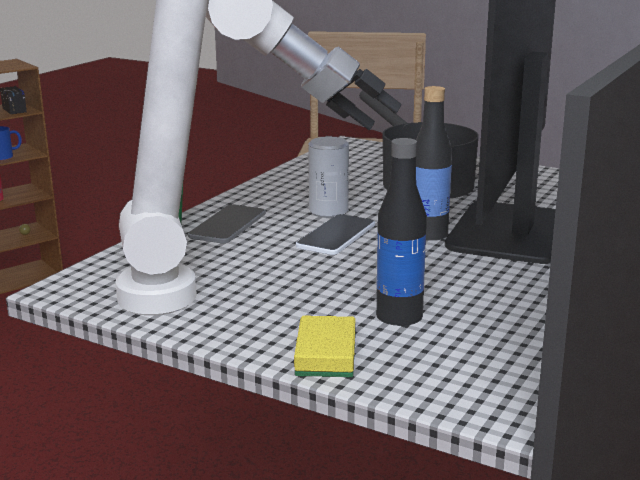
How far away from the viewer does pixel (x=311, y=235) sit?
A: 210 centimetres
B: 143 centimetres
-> B
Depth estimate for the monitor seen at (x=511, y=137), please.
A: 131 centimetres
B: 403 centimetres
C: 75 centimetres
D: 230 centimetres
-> A
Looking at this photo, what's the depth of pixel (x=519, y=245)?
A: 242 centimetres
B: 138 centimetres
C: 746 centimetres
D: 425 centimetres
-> B
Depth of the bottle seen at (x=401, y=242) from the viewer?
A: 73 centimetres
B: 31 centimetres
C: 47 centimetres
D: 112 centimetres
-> D
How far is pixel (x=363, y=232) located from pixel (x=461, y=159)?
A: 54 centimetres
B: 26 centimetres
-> B
